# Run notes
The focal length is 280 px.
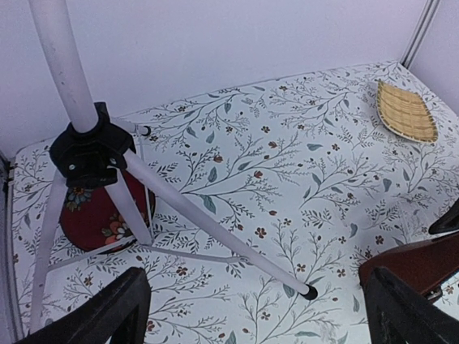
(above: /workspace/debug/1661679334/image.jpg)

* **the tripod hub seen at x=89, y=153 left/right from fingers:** 4.3 inches to the left
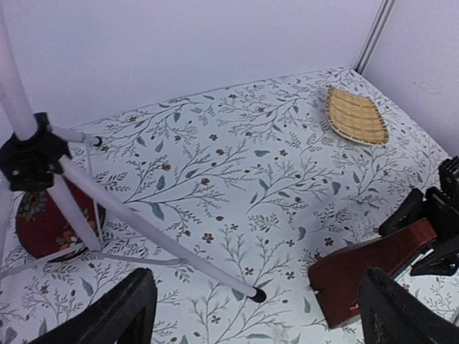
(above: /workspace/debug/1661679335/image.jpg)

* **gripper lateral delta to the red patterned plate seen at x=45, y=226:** 12.9 inches to the left
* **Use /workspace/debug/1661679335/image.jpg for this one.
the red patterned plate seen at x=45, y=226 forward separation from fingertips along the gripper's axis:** 7.0 inches
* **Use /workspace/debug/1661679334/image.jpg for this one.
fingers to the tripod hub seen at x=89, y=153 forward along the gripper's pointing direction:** 3.0 inches
